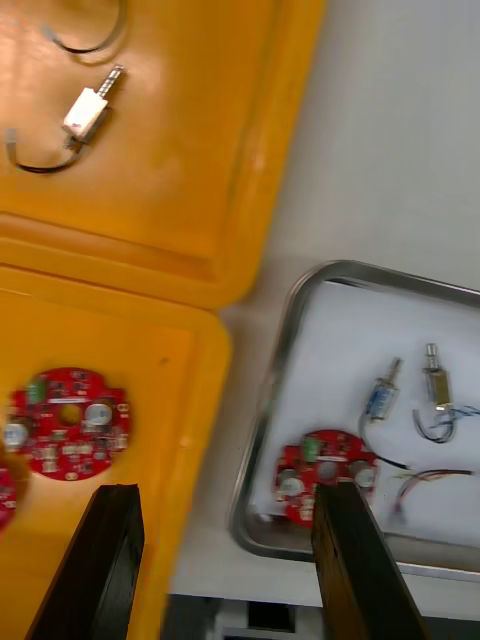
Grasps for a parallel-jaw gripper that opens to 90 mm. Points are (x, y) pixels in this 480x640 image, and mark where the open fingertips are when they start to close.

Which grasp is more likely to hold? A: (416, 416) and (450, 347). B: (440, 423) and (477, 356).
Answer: A

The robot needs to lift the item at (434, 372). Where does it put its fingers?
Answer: [[413, 387], [452, 379]]

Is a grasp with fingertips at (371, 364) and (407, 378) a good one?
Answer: No

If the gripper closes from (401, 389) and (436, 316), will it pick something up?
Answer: No

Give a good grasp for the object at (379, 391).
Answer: [[358, 390], [395, 402]]

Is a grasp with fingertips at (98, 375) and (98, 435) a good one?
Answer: Yes

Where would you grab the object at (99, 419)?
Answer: [[76, 397], [126, 415]]

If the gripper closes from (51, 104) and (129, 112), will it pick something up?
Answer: Yes

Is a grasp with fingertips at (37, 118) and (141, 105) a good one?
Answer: Yes

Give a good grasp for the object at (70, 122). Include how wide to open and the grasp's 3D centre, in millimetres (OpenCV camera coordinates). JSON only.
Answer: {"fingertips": [[69, 88], [120, 127]], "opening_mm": 38, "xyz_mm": [-88, -131, 254]}

